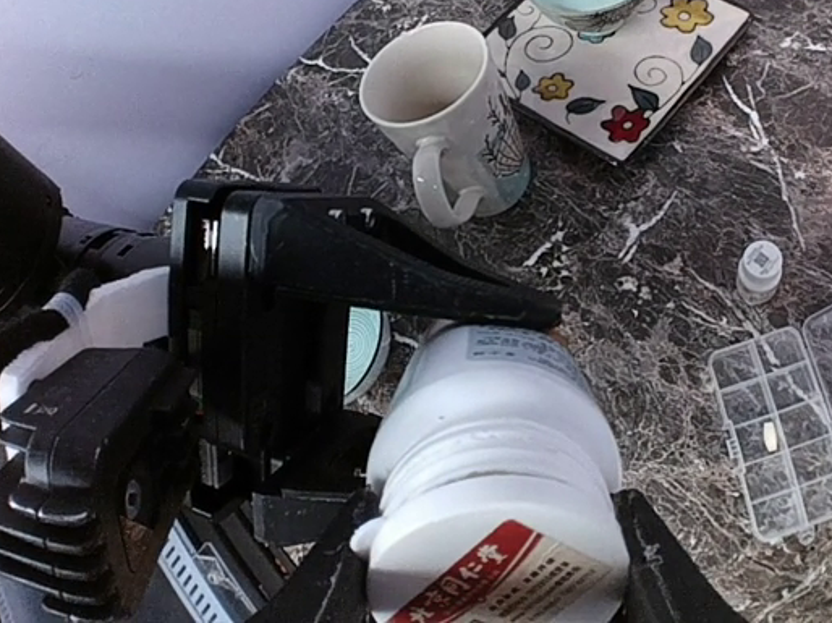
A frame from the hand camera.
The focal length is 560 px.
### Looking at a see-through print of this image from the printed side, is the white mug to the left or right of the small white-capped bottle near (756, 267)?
left

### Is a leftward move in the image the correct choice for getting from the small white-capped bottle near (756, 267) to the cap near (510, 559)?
yes

